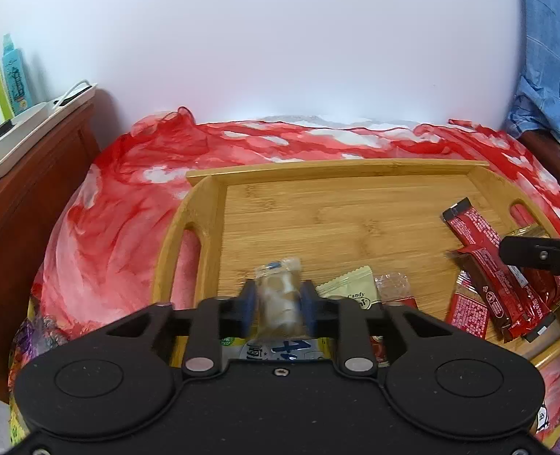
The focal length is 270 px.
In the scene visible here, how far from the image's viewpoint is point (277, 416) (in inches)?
1.78

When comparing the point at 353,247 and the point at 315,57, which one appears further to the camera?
the point at 315,57

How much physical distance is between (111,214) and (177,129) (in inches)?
9.20

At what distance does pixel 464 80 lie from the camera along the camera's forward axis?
435 millimetres

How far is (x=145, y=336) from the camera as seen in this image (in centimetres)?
6.9

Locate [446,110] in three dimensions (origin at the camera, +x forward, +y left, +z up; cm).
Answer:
(49.1, -37.8, 26.3)

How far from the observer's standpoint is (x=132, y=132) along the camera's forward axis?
0.429 meters

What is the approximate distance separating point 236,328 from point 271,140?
0.314m

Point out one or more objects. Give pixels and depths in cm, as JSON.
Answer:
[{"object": "red-and-white cloth", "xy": [119, 216], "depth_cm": 27.5}, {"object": "bamboo tray", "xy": [341, 216], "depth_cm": 24.0}]

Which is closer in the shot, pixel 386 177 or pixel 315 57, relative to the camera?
pixel 386 177

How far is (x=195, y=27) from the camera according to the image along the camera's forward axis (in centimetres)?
35.8

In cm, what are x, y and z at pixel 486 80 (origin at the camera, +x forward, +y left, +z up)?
(42.5, -48.4, 34.0)

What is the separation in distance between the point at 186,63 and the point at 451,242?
48.8 cm

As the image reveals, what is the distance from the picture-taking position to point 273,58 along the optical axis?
1.365 ft

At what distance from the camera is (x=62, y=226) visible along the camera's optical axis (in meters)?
0.269

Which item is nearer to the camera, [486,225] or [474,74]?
[486,225]

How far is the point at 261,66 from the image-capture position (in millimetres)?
426

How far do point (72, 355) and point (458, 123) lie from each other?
2.268 ft
